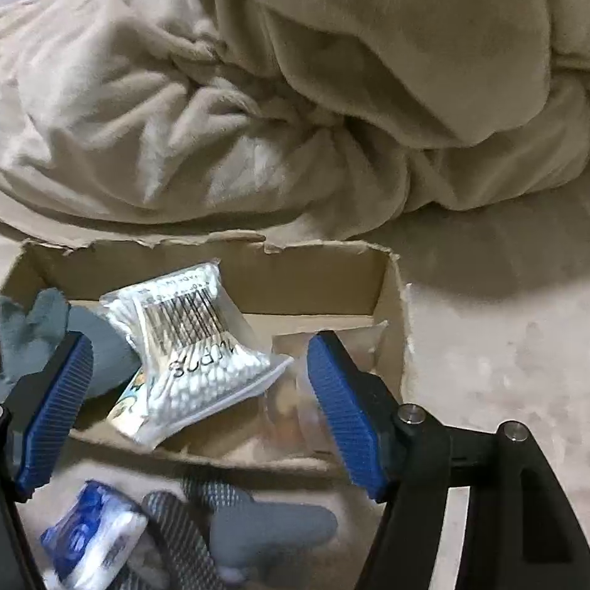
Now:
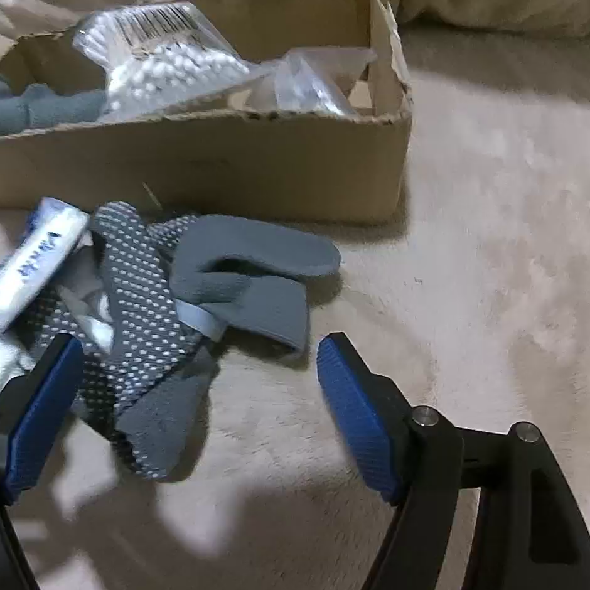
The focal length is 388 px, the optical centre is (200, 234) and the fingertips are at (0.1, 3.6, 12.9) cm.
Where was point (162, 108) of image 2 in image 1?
[196, 414]
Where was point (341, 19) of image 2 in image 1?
[357, 273]
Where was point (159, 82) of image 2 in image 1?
[193, 393]
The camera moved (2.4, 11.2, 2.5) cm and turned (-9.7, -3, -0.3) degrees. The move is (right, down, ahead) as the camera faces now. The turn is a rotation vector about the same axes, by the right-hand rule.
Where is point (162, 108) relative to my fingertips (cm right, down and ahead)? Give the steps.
In image 1: (196, 414)
Lens distortion: too large to triangulate
Depth by eye: about 15.8 cm
Right of the camera: about -1.6 cm
Down from the camera: about -5.4 cm
From the fingertips = (right, down, depth) - fingertips = (-1.6, -5.4, 15.8) - (0.1, 3.6, 12.9) = (-1.7, -9.0, 2.9) cm
Between the fingers? no
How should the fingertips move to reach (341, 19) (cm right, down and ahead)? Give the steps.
In image 1: (357, 273)
Lens distortion: too large to triangulate
Depth by eye: about 18.9 cm
Right of the camera: about 8.2 cm
Down from the camera: about -12.5 cm
From the fingertips = (right, down, depth) - fingertips = (8.2, -12.5, 18.9) - (0.1, 3.6, 12.9) = (8.1, -16.1, 6.0) cm
Between the fingers? no
